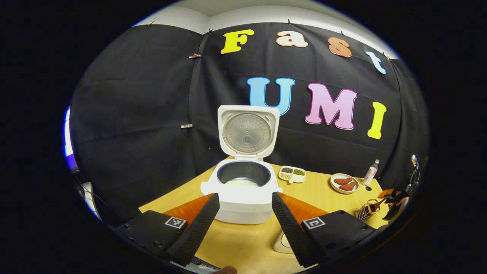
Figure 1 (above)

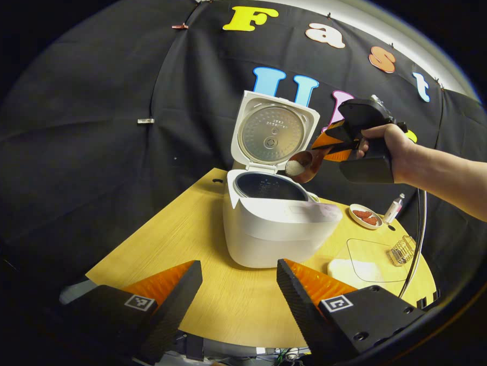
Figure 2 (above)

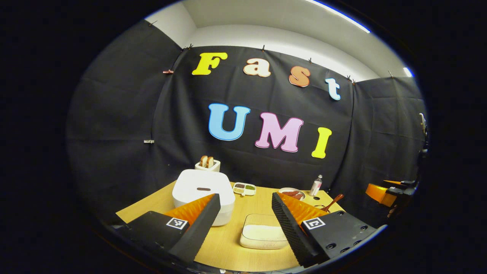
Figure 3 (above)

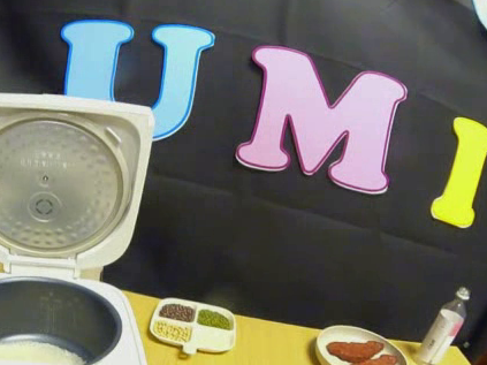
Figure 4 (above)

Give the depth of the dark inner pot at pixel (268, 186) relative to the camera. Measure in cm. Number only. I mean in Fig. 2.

52.6

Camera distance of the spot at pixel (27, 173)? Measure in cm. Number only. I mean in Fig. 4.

37.4

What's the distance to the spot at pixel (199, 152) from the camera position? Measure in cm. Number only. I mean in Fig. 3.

92.9

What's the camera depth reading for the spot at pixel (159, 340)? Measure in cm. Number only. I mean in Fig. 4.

56.1

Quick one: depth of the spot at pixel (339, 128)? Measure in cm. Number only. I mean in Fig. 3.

87.4

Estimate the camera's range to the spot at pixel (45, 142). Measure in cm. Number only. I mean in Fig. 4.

37.0

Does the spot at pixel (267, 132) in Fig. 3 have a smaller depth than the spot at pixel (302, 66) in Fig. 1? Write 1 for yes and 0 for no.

0

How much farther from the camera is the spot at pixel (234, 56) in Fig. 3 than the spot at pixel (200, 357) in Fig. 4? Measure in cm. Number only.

33.6

